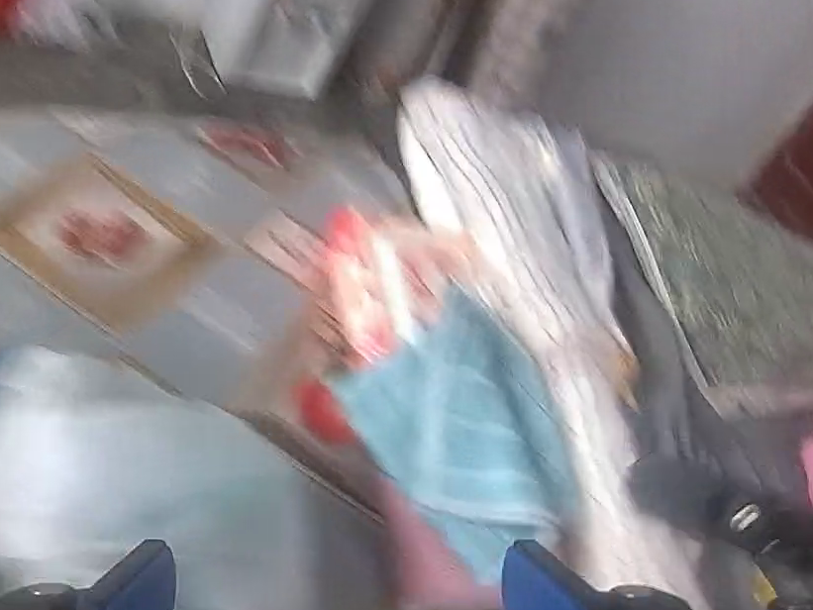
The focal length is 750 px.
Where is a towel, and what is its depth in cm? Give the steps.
Position in the image: (456, 414)
Edges: (402, 346), (555, 537)
Size in pixels = √((555 - 402)² + (537 - 346)²) = 245 px
Actual size ≈ 14.1 cm
Distance from the camera = focal length × actual size / size in pixels = 750 × 14.1 / 245 = 43.2 cm
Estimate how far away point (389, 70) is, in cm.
178.7
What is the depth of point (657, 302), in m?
0.591
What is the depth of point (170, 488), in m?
0.268
